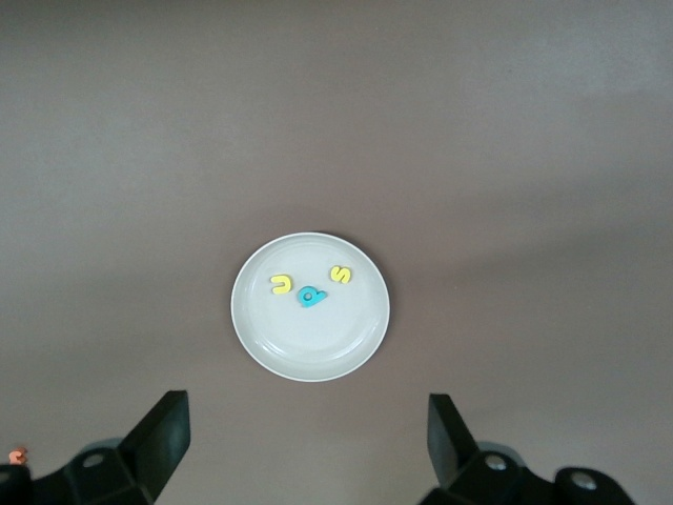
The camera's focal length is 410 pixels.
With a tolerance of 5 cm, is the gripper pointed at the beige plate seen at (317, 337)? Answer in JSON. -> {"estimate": false}
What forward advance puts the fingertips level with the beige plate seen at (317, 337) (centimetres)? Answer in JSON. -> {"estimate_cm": 36.5}
